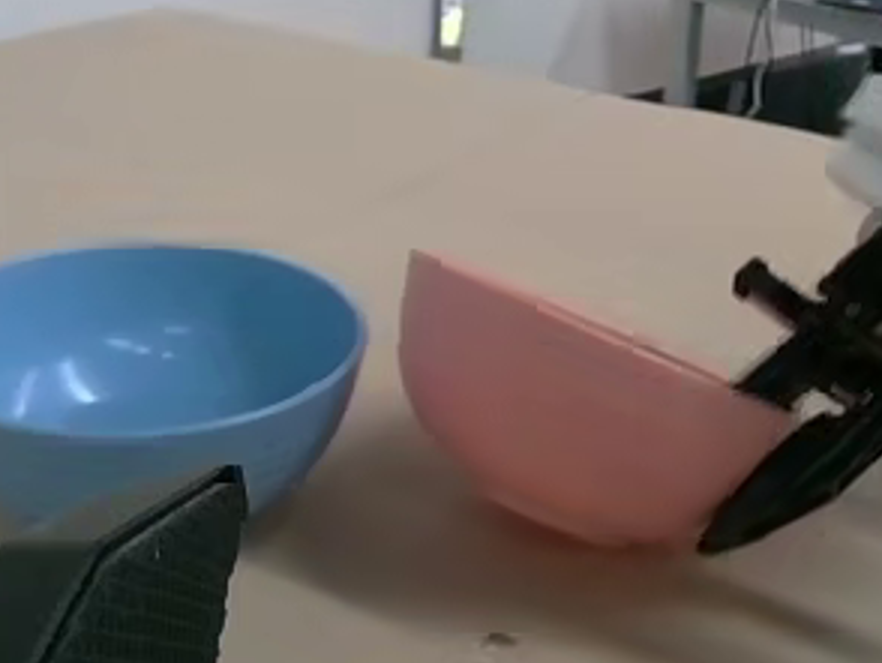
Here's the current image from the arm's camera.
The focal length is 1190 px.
* **real length of the salmon-pink plastic bowl:** 9.9 cm
